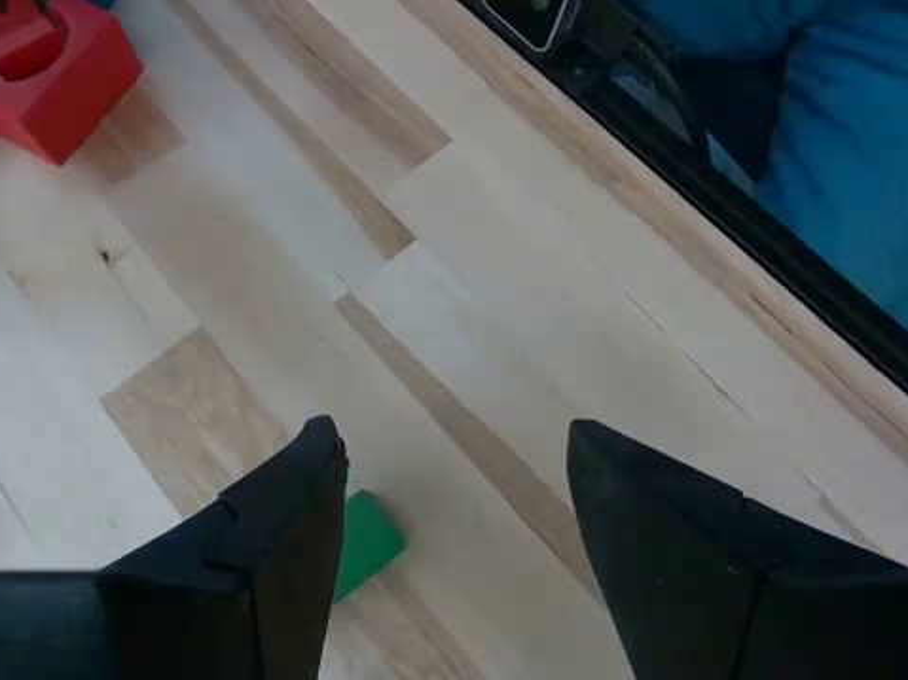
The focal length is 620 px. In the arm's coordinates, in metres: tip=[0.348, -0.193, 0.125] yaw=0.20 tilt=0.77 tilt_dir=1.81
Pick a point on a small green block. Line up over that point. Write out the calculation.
Small green block: pixel (361, 544)
Going straight down, the gripper lands at: (444, 534)
Error right in the image ~ -0.026 m
Error up in the image ~ -0.005 m
Image right, in the arm's axes = (cos(yaw), sin(yaw)) = (cos(0.20), sin(0.20)) = (0.980, 0.199)
Image up, in the arm's axes = (-sin(yaw), cos(yaw)) = (-0.199, 0.980)
Move = error right * image right + error up * image up = -0.026 * (0.980, 0.199) + (-0.005) * (-0.199, 0.980) = (-0.024, -0.010) m
Target = tip + move = (0.348, -0.193) + (-0.024, -0.010) = (0.324, -0.203) m
Length of the move = sqrt((-0.024)**2 + (-0.010)**2) = 0.026 m
Already lined up (within 0.02 m)? 0.026 >= 0.02, so no
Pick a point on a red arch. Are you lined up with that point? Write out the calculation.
Red arch: pixel (36, 65)
Going straight down, the gripper lands at: (444, 534)
Error right in the image ~ -0.171 m
Error up in the image ~ 0.191 m
Image right, in the arm's axes = (cos(yaw), sin(yaw)) = (cos(0.20), sin(0.20)) = (0.980, 0.199)
Image up, in the arm's axes = (-sin(yaw), cos(yaw)) = (-0.199, 0.980)
Move = error right * image right + error up * image up = -0.171 * (0.980, 0.199) + 0.191 * (-0.199, 0.980) = (-0.206, 0.153) m
Target = tip + move = (0.348, -0.193) + (-0.206, 0.153) = (0.142, -0.040) m
Length of the move = sqrt((-0.206)**2 + 0.153**2) = 0.257 m
Lined up (within 0.02 m)? 0.257 >= 0.02, so no
